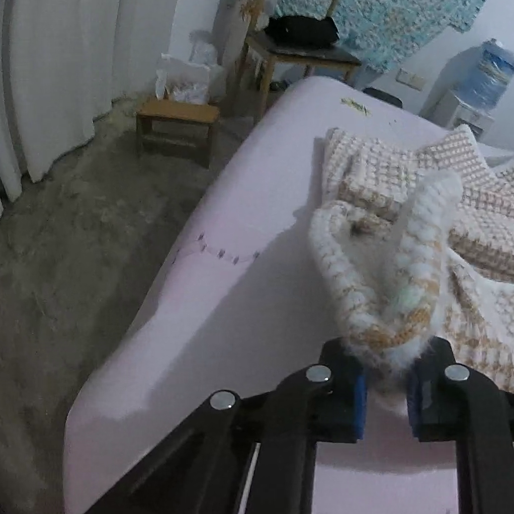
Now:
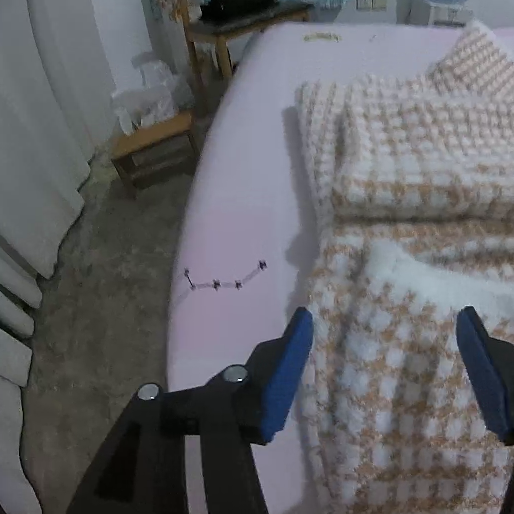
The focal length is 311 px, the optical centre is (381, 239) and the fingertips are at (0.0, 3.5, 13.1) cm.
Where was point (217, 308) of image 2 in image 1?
[212, 274]
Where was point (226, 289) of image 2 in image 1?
[225, 261]
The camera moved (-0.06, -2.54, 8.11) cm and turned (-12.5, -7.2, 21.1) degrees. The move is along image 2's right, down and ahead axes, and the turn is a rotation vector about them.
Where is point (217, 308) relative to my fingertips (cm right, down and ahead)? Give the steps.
Match in image 1: (212, 274)
Lens distortion: large, but it mostly cancels out here
Corrected for the turn = (212, 274) rotated by (12.5, 7.2, -21.1) degrees = (272, 255)
Disparity in x = 272 - 217 = 55 px
Pixels from centre = 272 - 381 = -109 px
Depth = (focal length · move right - pixels from centre · move ahead) / disparity = (311 · (-0.06) - (-109) · 8.11) / 55 = (-18.66 - (-883.99)) / 55 = 865.33 / 55 = 15.7 cm
Right of the camera ≈ -9.4 cm
Down from the camera ≈ 3.9 cm
From the fingertips = (right, down, depth) - fingertips = (-9.4, 3.9, 15.7) - (0.0, 3.5, 13.1) = (-9.4, 0.4, 2.6) cm
Between the fingers? no
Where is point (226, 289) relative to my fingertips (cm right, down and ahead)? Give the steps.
Match in image 1: (225, 261)
Lens distortion: large, but it mostly cancels out here
Corrected for the turn = (225, 261) rotated by (12.5, 7.2, -21.1) degrees = (277, 240)
Disparity in x = 277 - 226 = 51 px
Pixels from centre = 277 - 381 = -104 px
Depth = (focal length · move right - pixels from centre · move ahead) / disparity = (311 · (-0.06) - (-104) · 8.11) / 51 = (-18.66 - (-843.44)) / 51 = 824.78 / 51 = 16.2 cm
Right of the camera ≈ -9.0 cm
Down from the camera ≈ 2.9 cm
From the fingertips = (right, down, depth) - fingertips = (-9.0, 2.9, 16.2) - (0.0, 3.5, 13.1) = (-9.0, -0.6, 3.1) cm
Between the fingers? no
